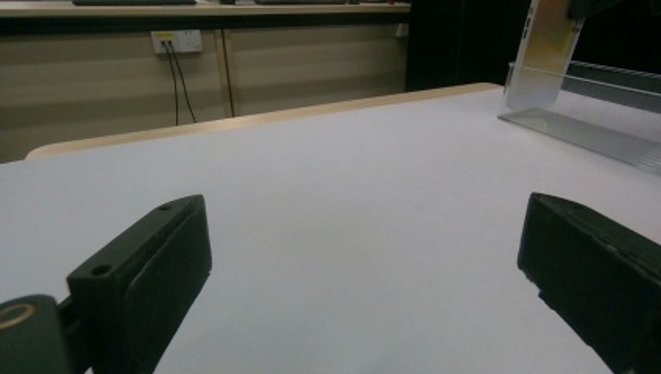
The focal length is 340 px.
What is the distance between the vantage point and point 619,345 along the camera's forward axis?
0.213ft

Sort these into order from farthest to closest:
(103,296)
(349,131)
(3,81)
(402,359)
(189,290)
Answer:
(3,81) > (349,131) > (402,359) > (189,290) > (103,296)

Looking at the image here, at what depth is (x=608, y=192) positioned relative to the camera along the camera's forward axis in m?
0.305

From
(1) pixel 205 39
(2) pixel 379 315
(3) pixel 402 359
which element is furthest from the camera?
(1) pixel 205 39

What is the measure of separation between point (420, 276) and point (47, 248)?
0.249m

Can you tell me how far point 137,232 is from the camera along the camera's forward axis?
0.072 m

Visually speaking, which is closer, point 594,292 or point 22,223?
point 594,292

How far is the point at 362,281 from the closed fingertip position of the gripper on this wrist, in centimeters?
11.0

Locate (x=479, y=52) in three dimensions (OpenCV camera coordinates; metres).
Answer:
(0.573, -0.522, 1.300)

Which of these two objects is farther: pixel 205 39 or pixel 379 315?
pixel 205 39

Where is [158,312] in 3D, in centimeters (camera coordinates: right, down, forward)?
(-3.5, 2.6, 6.9)

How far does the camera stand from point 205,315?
0.614 ft

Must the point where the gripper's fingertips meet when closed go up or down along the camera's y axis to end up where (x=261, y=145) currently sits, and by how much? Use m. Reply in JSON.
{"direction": "up", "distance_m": 0.053}

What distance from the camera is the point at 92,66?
46.25 inches

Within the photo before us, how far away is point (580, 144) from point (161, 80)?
53.91 inches

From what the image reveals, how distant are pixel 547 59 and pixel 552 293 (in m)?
0.462

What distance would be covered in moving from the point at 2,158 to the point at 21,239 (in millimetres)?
1311

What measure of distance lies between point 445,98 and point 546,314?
0.402 metres

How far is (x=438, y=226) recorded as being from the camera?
25.7 centimetres

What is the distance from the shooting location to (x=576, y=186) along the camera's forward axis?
313 mm

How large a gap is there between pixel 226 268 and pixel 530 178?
11.30 inches

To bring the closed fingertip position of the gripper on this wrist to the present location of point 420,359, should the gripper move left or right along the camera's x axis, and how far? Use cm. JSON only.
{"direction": "right", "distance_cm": 3.5}

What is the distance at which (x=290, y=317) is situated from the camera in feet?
0.616

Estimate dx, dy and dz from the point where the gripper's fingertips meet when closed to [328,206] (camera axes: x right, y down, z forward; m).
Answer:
(-0.012, 0.008, 0.163)

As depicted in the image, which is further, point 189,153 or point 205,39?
point 205,39

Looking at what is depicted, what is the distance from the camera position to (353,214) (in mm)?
269

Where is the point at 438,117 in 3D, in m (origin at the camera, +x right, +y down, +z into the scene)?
(0.146, -0.094, 0.458)
